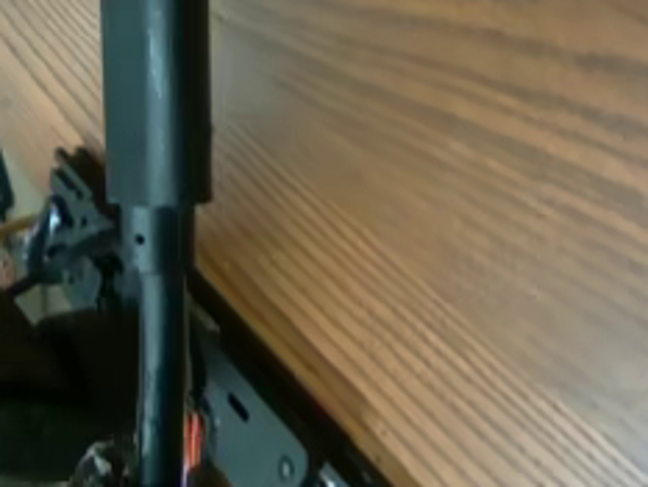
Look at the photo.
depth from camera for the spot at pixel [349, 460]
Measured from the camera, the spot at pixel [349, 460] is 0.400 metres away.
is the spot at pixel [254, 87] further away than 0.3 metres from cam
Yes.
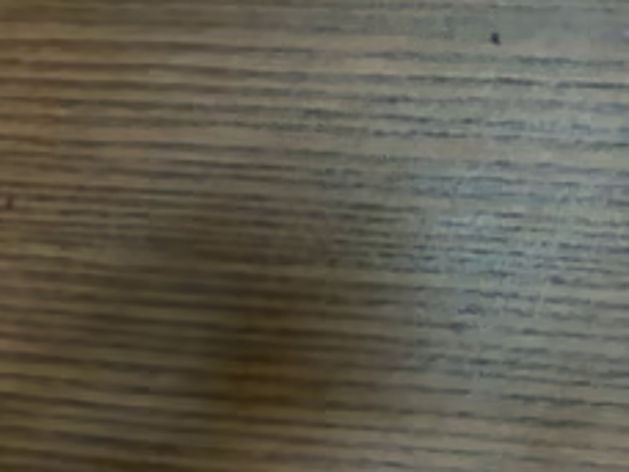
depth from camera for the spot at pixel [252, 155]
Measured from the camera, the spot at pixel [252, 155] is 0.159 metres away.
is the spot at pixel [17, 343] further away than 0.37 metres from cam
No.
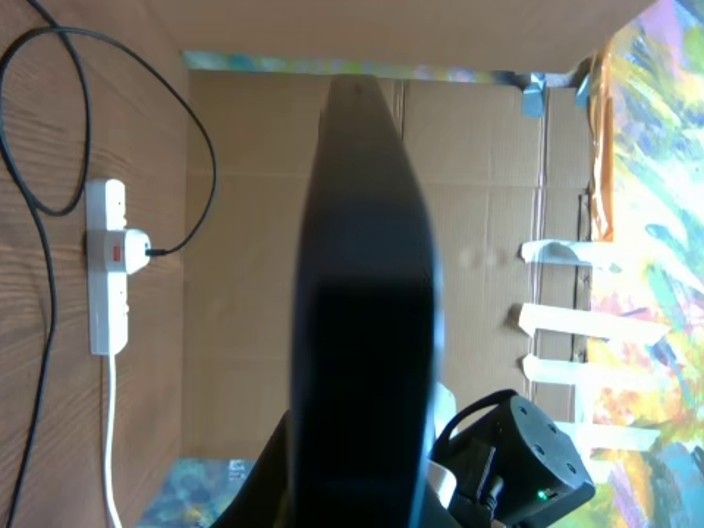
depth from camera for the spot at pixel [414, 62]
Measured from the camera, the spot at pixel [414, 62] is 0.946 metres away.
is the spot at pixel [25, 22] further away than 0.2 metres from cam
Yes.
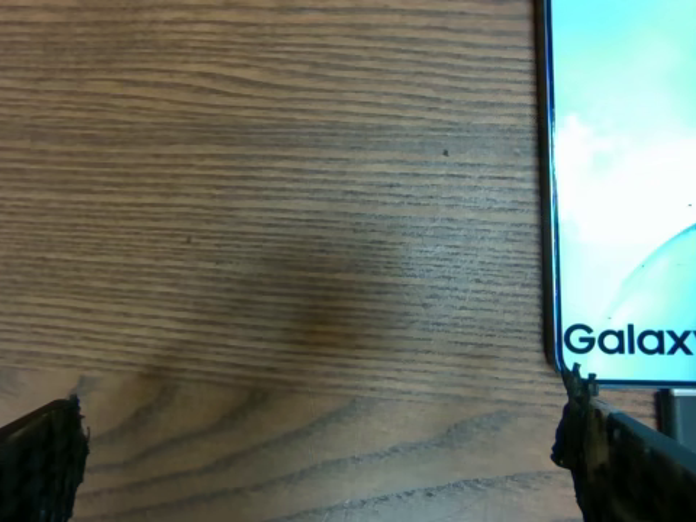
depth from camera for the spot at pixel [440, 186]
Measured from the camera, the spot at pixel [440, 186] is 0.157 metres away.
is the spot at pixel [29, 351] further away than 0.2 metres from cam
No.
